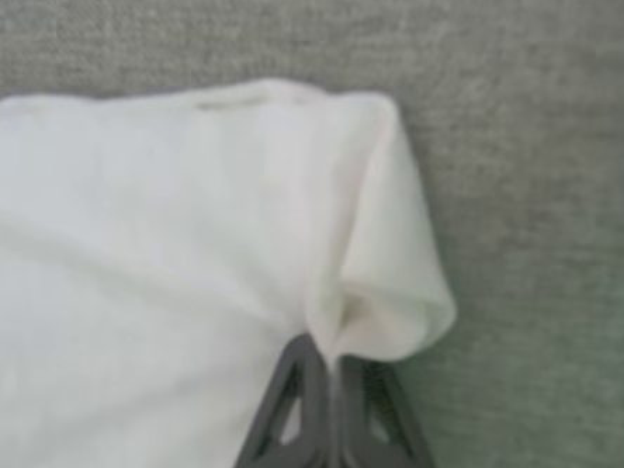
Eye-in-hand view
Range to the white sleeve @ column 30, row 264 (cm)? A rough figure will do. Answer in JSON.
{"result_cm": 11}
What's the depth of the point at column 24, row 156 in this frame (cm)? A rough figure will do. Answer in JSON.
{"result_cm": 11}
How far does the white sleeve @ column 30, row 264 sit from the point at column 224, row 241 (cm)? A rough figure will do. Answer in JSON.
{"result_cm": 3}
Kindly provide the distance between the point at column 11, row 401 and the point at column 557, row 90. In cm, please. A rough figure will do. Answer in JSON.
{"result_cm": 9}
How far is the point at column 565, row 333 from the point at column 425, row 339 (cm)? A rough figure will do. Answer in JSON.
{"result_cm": 2}
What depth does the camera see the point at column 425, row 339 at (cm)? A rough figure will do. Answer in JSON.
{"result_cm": 9}
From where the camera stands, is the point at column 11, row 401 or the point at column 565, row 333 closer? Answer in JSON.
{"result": "point at column 565, row 333"}
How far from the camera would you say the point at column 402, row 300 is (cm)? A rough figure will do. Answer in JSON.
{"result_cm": 9}
